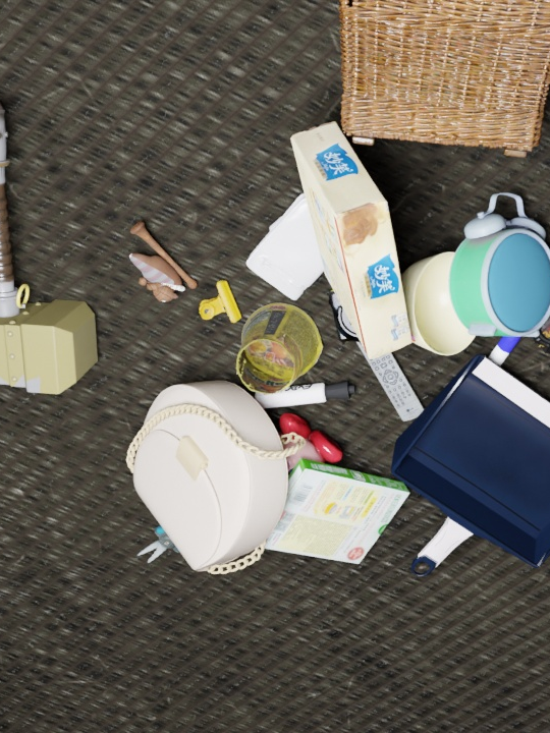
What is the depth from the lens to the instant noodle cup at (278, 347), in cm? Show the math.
Edges: (276, 302), (276, 392)
Actual span across the view ≈ 10.7 cm
Apparent span = 392 - 302 = 90 px
Focal length ≈ 930 px
Distance from the camera = focal length * actual span / apparent span = 930 * 10.7 / 90 = 110.6 cm
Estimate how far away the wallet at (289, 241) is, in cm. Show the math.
Edges: (307, 203), (247, 267)
Actual span across the view ≈ 10.4 cm
Apparent span = sqrt((307 - 247)^2 + (267 - 203)^2) = 88 px
Distance from the camera = focal length * actual span / apparent span = 930 * 10.4 / 88 = 109.9 cm
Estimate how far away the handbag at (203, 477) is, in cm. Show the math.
Edges: (215, 380), (215, 574)
Actual span across the view ≈ 23.6 cm
Apparent span = 574 - 380 = 194 px
Distance from the camera = focal length * actual span / apparent span = 930 * 23.6 / 194 = 113.1 cm
